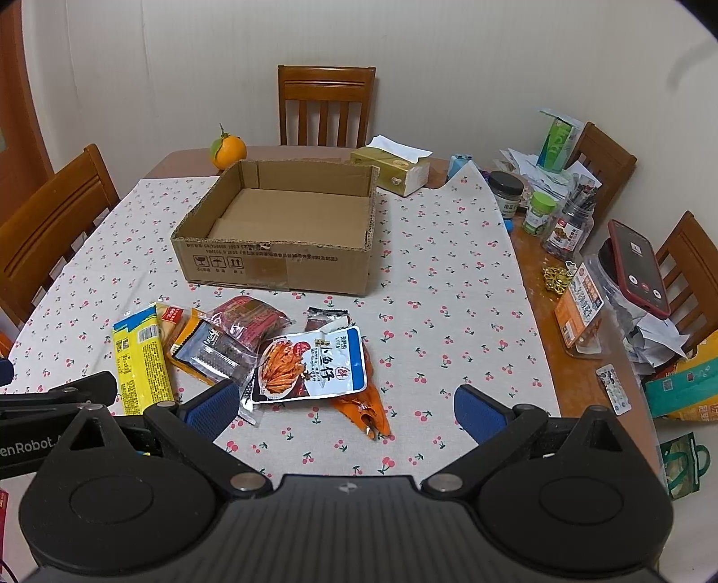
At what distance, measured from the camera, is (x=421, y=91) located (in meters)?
1.146

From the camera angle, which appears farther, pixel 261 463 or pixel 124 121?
pixel 124 121

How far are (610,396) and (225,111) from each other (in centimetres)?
162.8

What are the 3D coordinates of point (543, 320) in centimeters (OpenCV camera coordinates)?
(28.3, 1.8, 42.3)

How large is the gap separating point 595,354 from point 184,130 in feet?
5.665

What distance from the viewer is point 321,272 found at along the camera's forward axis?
403mm

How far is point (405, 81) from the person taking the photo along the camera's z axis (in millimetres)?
1121

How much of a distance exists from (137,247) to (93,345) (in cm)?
20.2

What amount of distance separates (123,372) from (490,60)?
1530 mm

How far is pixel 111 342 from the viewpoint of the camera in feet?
1.174

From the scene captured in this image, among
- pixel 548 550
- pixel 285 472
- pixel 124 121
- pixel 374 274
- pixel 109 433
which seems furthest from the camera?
pixel 124 121

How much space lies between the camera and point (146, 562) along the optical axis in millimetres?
31

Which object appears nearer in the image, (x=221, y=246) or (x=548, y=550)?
(x=548, y=550)

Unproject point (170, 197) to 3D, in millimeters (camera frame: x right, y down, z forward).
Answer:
(-360, -225, 587)

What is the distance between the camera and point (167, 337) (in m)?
0.353

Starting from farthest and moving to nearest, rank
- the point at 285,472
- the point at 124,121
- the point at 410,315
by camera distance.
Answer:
1. the point at 124,121
2. the point at 410,315
3. the point at 285,472

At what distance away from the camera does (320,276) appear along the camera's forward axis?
0.406 m

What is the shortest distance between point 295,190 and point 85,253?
0.419 m

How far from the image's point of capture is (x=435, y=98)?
1.163m

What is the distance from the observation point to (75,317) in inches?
14.88

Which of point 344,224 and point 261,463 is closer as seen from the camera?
point 261,463

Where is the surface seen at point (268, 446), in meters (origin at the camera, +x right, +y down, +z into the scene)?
(-0.076, 0.134, 0.297)

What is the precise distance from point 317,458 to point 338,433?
0.033 metres
